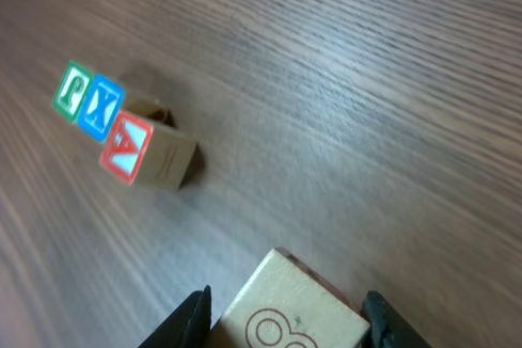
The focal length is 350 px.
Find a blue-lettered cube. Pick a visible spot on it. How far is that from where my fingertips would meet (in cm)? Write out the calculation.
Where the fingertips would meet: at (287, 309), depth ≈ 9.5 cm
Blue-lettered cube: at (103, 103), depth ≈ 17.9 cm
Forward = object depth - fingertip depth = 17.9 - 9.5 = 8.4 cm
Right of the fingertips ≈ -9.6 cm
Down from the fingertips ≈ -7.6 cm
Distance = sqrt(forward^2 + right^2 + down^2) = sqrt(8.4^2 + (-9.6)^2 + (-7.6)^2) = 14.8 cm
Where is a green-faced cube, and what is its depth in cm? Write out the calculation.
Location: (76, 80)
Edges: (61, 115), (83, 67)
Size in pixels = sqrt((83 - 61)^2 + (115 - 67)^2) = 53 px
Physical size ≈ 3.0 cm
Depth = focal length * physical size / size in pixels = 350 * 3.0 / 53 = 19.8 cm
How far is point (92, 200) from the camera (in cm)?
22.2
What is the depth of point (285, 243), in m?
0.15
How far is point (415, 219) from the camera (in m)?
0.13
